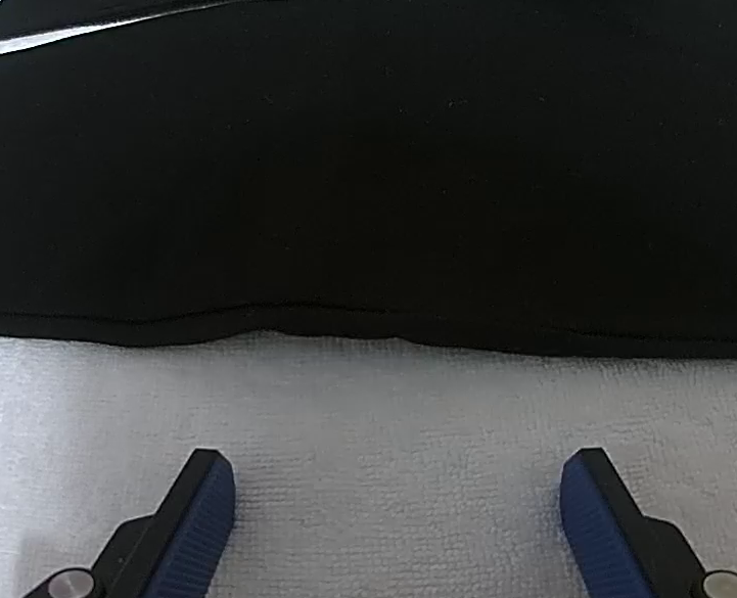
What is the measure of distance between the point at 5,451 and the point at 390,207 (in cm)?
11.3

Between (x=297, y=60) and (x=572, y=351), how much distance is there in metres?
0.140

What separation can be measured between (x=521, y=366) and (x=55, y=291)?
11.8 cm

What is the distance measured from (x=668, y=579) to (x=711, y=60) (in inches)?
7.90

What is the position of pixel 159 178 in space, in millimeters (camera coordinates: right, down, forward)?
(-61, -35, 174)

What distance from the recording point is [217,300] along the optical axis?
0.471 ft

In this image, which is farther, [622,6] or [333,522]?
[622,6]

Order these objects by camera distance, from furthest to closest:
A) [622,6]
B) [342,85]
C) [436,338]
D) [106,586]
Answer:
[622,6]
[342,85]
[436,338]
[106,586]

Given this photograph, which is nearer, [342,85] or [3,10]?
[342,85]

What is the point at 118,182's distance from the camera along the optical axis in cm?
17.4

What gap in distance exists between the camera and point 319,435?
128mm

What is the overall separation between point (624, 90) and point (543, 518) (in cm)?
14.5

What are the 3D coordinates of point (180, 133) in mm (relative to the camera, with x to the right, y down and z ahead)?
(-59, -52, 187)

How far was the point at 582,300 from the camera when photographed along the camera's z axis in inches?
5.52

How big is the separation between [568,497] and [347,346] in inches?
2.34

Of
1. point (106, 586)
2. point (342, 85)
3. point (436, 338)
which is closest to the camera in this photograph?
point (106, 586)

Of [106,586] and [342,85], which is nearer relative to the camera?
[106,586]

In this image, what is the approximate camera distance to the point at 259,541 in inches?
4.47

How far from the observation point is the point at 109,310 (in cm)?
14.5

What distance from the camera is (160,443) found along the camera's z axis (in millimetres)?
128

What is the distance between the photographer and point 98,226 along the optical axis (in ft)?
0.535

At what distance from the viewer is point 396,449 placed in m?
0.125

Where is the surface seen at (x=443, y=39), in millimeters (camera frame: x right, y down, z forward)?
(26, -94, 212)
